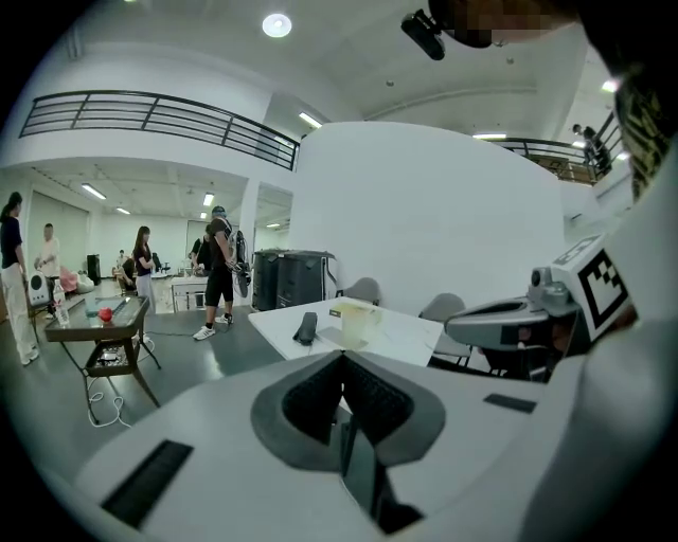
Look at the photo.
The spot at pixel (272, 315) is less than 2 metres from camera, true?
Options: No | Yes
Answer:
Yes
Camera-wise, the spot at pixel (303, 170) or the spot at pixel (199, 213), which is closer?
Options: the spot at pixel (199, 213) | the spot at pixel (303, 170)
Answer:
the spot at pixel (303, 170)
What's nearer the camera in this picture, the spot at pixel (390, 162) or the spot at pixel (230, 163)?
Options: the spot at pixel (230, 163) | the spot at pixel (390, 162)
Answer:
the spot at pixel (390, 162)
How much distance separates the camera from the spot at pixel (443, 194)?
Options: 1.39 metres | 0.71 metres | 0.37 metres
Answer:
1.39 metres
